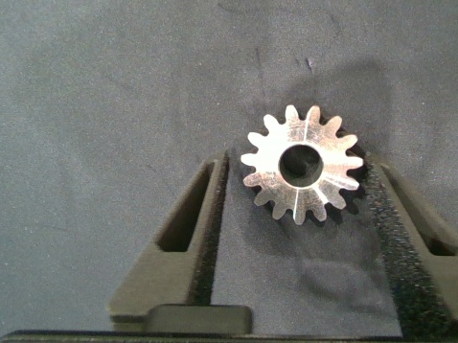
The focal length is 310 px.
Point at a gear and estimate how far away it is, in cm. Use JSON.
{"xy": [302, 164], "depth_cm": 13.0}
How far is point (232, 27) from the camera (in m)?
0.125
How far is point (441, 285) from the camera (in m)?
0.069
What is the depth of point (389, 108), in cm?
12.5
